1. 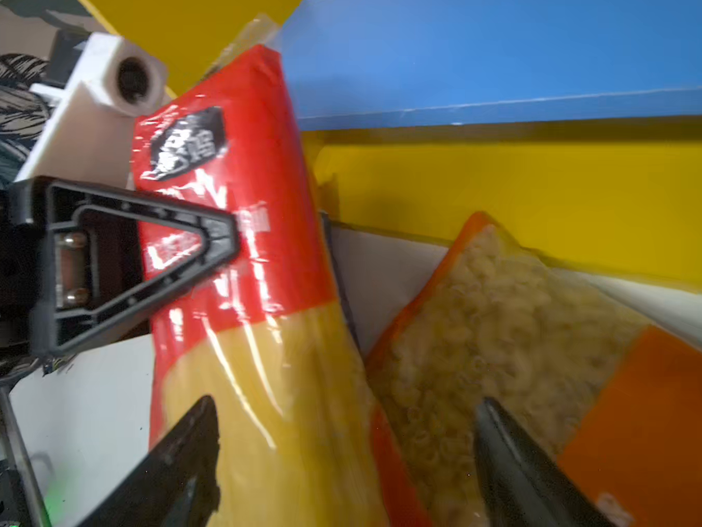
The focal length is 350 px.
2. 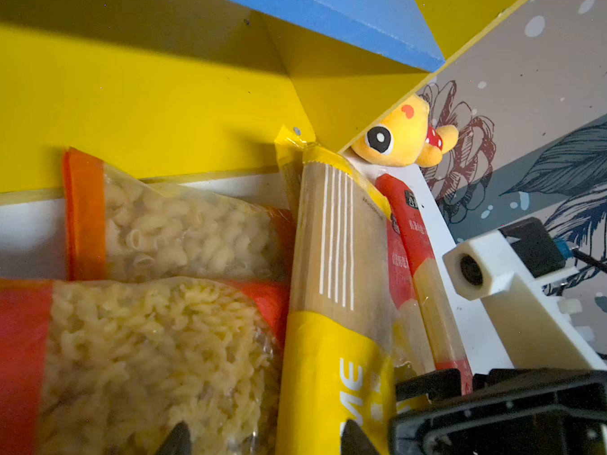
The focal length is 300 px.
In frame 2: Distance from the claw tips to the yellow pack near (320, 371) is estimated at 5 centimeters.
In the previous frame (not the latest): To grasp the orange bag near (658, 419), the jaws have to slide right.
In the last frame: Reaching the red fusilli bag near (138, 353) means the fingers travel 4 centimeters left, 1 centimeter up and 2 centimeters forward.
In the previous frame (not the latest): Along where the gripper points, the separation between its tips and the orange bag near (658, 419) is 4 centimeters.
